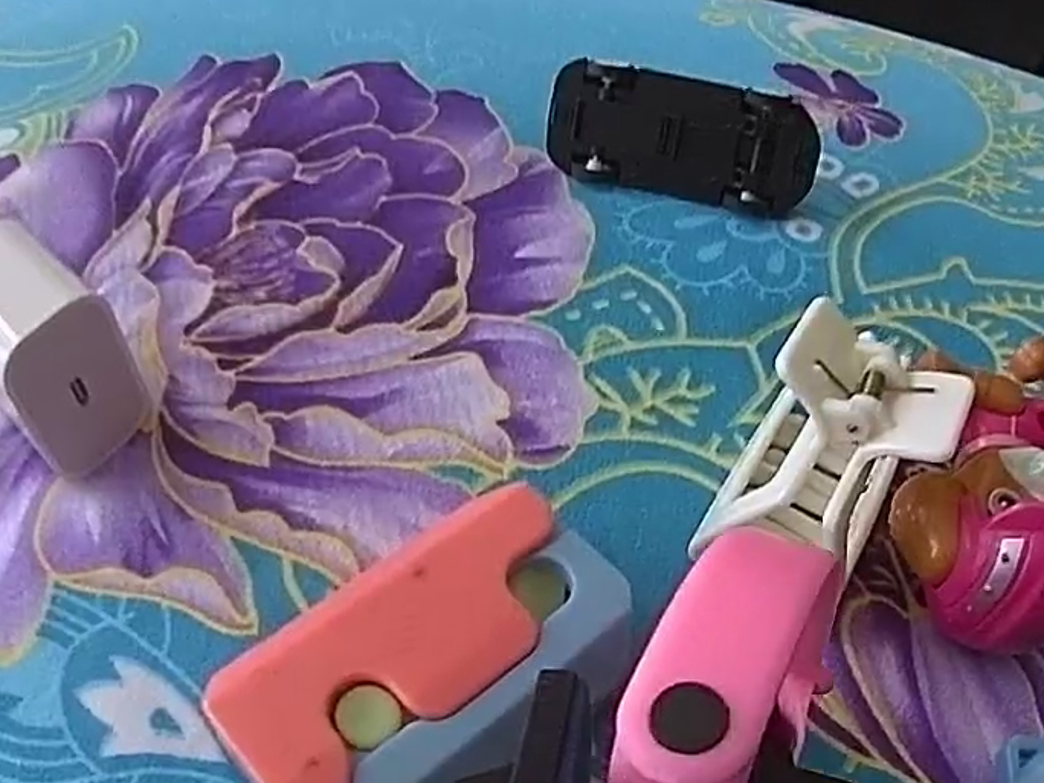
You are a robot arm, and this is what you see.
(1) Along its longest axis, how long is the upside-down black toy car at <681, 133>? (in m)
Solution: 0.076
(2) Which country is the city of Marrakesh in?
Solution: Marrakesh is in Morocco.
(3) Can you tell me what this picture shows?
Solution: Several small plastic items, including an overturned black toy car, a white charger, a coral and blue object, a pink and white gadget and a pink-helmeted toy, lie on a blue surface with a floral pattern.
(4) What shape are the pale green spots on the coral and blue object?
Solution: They look round, like small circles.
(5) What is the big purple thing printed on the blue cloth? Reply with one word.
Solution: Flower
